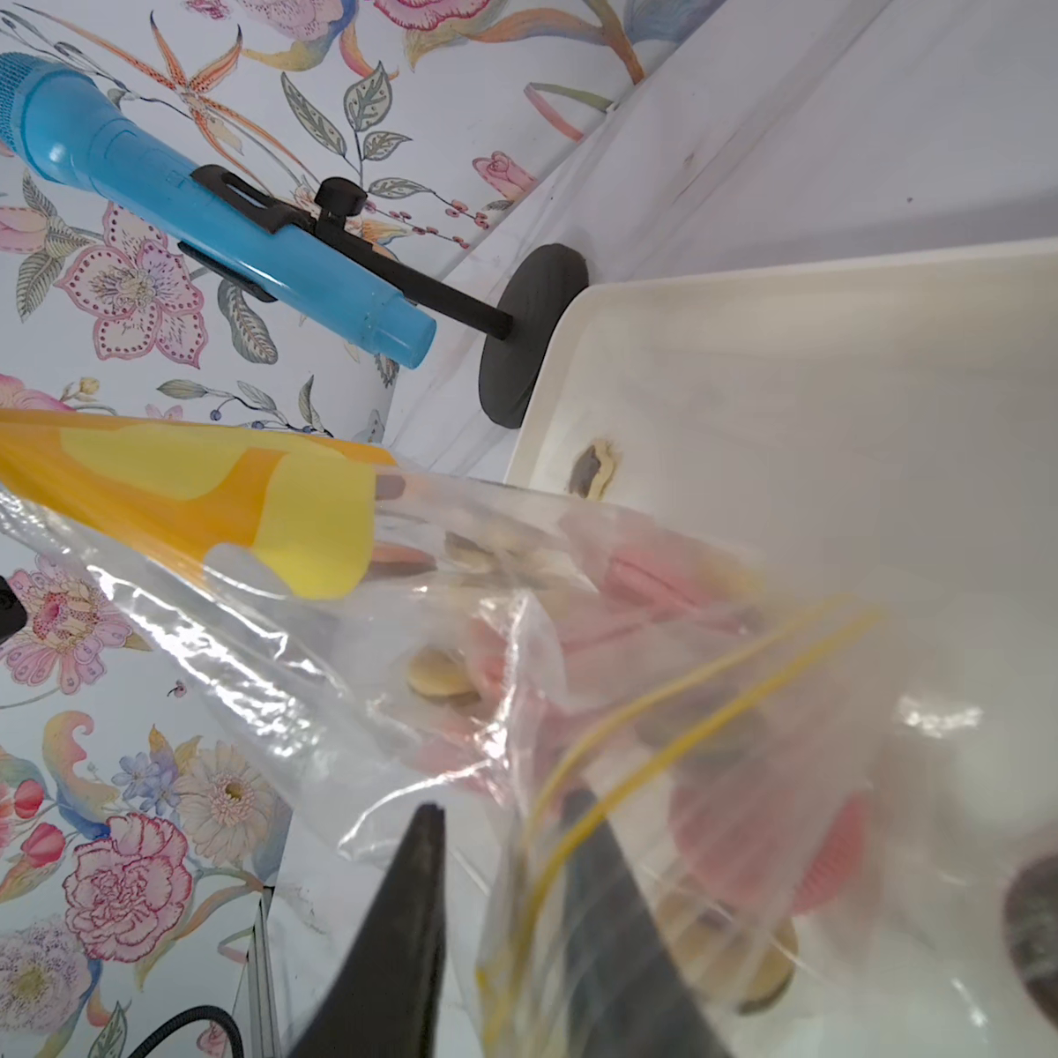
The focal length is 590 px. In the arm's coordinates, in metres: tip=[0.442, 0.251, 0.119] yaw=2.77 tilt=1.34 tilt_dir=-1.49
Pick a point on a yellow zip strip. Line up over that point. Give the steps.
Yellow zip strip: pixel (592, 821)
Going straight down, the gripper lands at: (854, 878)
Error right in the image ~ 0.016 m (measured in the arm's xy plane; from this camera angle, the point appears left of the landing spot)
Error up in the image ~ 0.002 m
Image right, in the arm's axes = (cos(yaw), sin(yaw)) = (cos(2.77), sin(2.77)) = (-0.932, 0.363)
Image up, in the arm's axes = (-sin(yaw), cos(yaw)) = (-0.363, -0.932)
Move = error right * image right + error up * image up = 0.016 * (-0.932, 0.363) + 0.002 * (-0.363, -0.932) = (-0.016, 0.004) m
Goal = tip + move = (0.442, 0.251) + (-0.016, 0.004) = (0.426, 0.255) m
Distance to move = sqrt((-0.016)**2 + 0.004**2) = 0.016 m
Already lined up (within 0.02 m)? 0.016 < 0.02, so yes
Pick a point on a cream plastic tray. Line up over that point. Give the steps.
Cream plastic tray: pixel (1039, 443)
Going straight down, the gripper lands at: (854, 878)
Error right in the image ~ 0.066 m
Error up in the image ~ 0.068 m
Image right, in the arm's axes = (cos(yaw), sin(yaw)) = (cos(2.77), sin(2.77)) = (-0.932, 0.363)
Image up, in the arm's axes = (-sin(yaw), cos(yaw)) = (-0.363, -0.932)
Move = error right * image right + error up * image up = 0.066 * (-0.932, 0.363) + 0.068 * (-0.363, -0.932) = (-0.086, -0.039) m
Goal = tip + move = (0.442, 0.251) + (-0.086, -0.039) = (0.356, 0.212) m
Distance to move = sqrt((-0.086)**2 + (-0.039)**2) = 0.094 m
Already lined up (within 0.02 m)? 0.094 >= 0.02, so no
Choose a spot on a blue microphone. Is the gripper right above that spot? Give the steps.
Blue microphone: pixel (51, 115)
Going straight down, the gripper lands at: (854, 878)
Error right in the image ~ -0.115 m
Error up in the image ~ 0.274 m
Image right, in the arm's axes = (cos(yaw), sin(yaw)) = (cos(2.77), sin(2.77)) = (-0.932, 0.363)
Image up, in the arm's axes = (-sin(yaw), cos(yaw)) = (-0.363, -0.932)
Move = error right * image right + error up * image up = -0.115 * (-0.932, 0.363) + 0.274 * (-0.363, -0.932) = (0.008, -0.297) m
Goal = tip + move = (0.442, 0.251) + (0.008, -0.297) = (0.450, -0.046) m
Distance to move = sqrt(0.008**2 + (-0.297)**2) = 0.297 m
Lined up (within 0.02 m)? 0.297 >= 0.02, so no
